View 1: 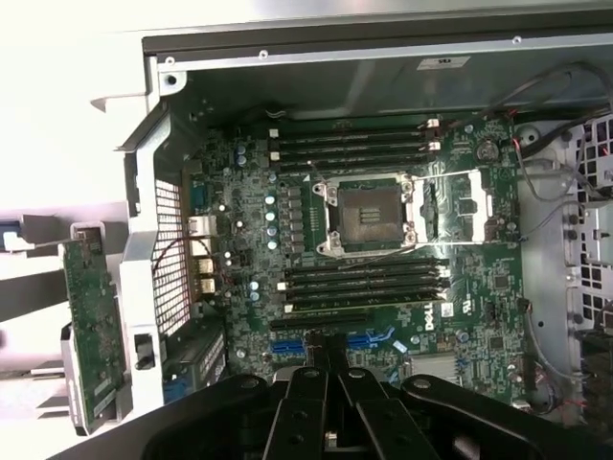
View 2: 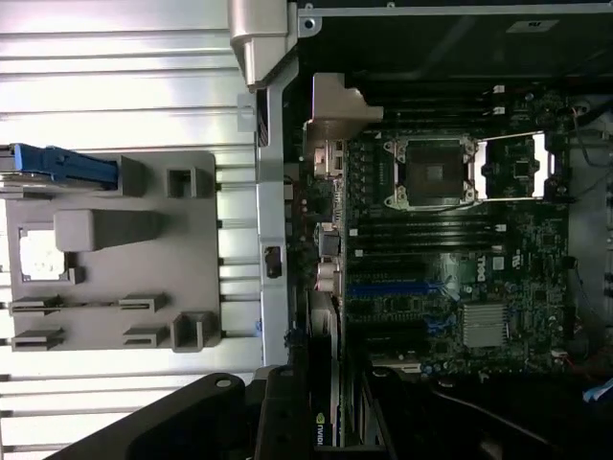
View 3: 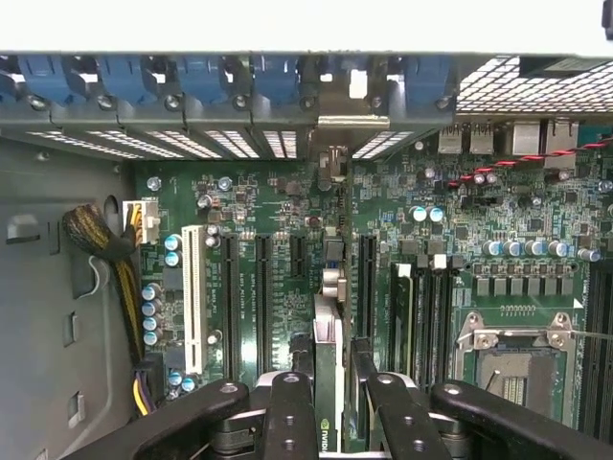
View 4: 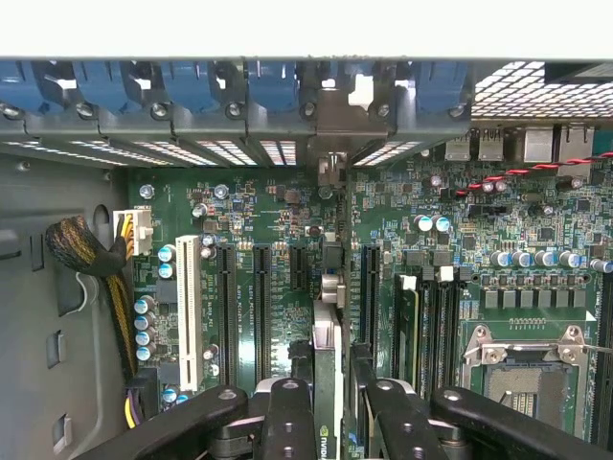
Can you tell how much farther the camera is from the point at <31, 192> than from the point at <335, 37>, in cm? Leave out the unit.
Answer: 8.1
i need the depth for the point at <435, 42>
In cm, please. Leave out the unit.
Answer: 6.2
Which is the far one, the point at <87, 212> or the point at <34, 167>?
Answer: point at <87, 212>
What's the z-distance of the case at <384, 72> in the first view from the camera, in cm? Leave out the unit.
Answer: 25.1
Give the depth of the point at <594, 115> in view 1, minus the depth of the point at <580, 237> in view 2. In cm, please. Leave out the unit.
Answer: -6.6
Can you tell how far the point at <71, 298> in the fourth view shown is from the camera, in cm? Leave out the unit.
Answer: 16.7
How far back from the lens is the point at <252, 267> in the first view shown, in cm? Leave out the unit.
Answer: 35.0
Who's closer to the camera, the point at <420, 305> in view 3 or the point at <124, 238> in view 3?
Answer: point at <124, 238> in view 3
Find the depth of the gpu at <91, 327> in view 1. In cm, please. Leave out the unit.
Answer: 30.4
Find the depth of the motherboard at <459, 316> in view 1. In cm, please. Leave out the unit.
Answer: 35.5
